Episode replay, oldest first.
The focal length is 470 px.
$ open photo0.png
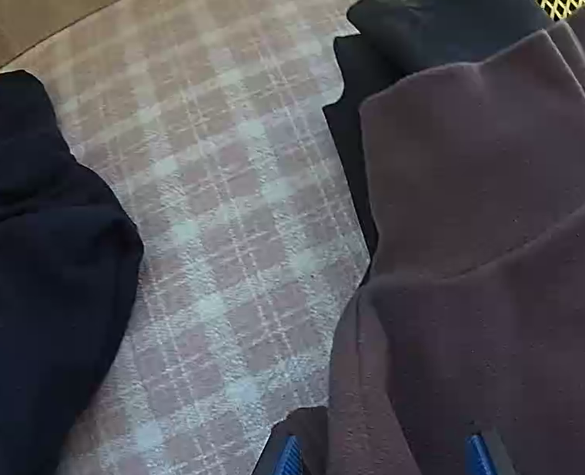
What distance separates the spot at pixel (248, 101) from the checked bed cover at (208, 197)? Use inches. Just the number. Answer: 2.2
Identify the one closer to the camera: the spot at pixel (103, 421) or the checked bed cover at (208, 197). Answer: spot at pixel (103, 421)
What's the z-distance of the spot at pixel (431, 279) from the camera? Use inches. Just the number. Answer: 5.4
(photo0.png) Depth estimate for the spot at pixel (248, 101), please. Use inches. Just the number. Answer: 9.1
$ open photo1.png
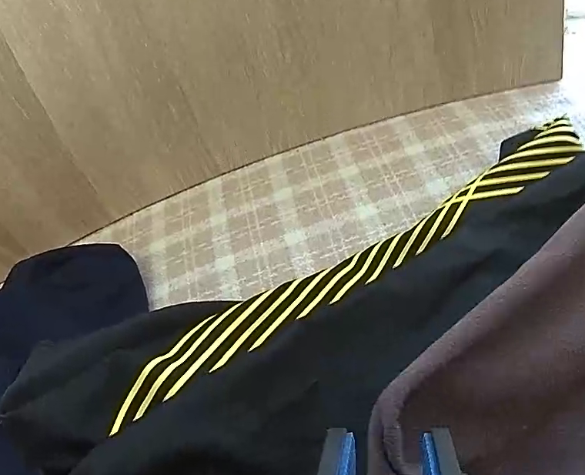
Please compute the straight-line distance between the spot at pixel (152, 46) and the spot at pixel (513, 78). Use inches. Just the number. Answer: 10.0
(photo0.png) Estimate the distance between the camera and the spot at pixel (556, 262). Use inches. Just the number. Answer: 5.3
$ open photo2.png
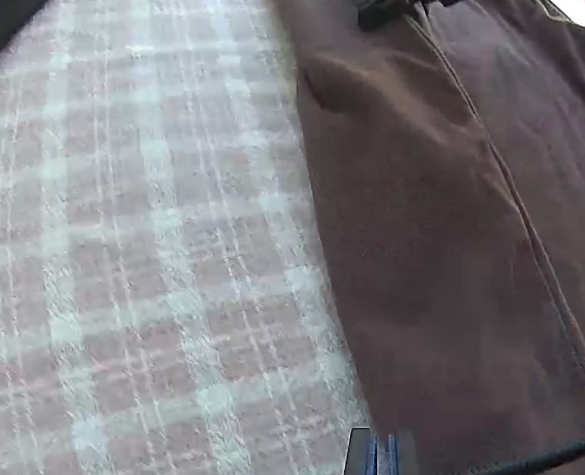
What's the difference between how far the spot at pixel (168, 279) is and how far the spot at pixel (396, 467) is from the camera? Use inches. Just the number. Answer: 3.1
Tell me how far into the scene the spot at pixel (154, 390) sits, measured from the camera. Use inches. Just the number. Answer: 6.0
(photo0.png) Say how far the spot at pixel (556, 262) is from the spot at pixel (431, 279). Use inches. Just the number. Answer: 1.7
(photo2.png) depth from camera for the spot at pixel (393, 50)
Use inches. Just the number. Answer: 10.2
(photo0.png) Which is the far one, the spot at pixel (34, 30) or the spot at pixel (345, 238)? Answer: spot at pixel (34, 30)
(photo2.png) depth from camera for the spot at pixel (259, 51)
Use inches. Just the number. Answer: 10.0
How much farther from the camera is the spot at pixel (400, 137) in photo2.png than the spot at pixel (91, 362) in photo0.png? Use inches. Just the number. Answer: 1.2
